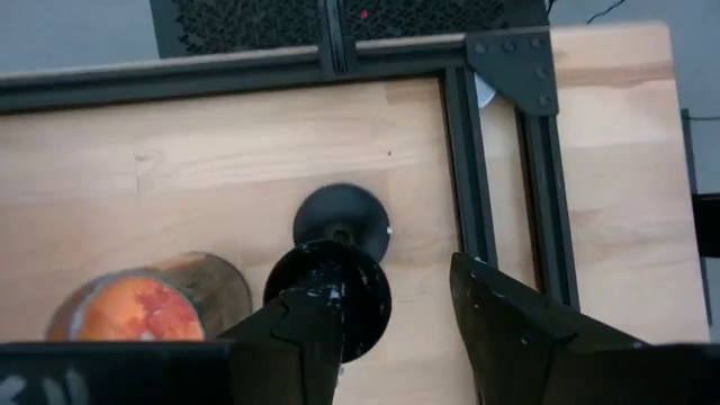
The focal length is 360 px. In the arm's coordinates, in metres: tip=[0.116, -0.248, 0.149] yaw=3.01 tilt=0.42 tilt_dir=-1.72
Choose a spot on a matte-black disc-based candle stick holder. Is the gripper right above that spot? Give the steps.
Matte-black disc-based candle stick holder: at (341, 219)
Spot straight below the gripper: (375, 245)
Gap right in the image ~ -0.025 m
Gap up in the image ~ 0.018 m
Image right, in the arm's axes = (cos(yaw), sin(yaw)) = (cos(3.01), sin(3.01)) = (-0.991, 0.131)
Image up, in the arm's axes = (-sin(yaw), cos(yaw)) = (-0.131, -0.991)
Move = gap right * image right + gap up * image up = -0.025 * (-0.991, 0.131) + 0.018 * (-0.131, -0.991) = (0.022, -0.021) m
New position = tip + move = (0.116, -0.248) + (0.022, -0.021) = (0.138, -0.269) m
Length of the move = sqrt(0.022**2 + (-0.021)**2) = 0.030 m
Lined up (within 0.02 m)? 0.030 >= 0.02, so no
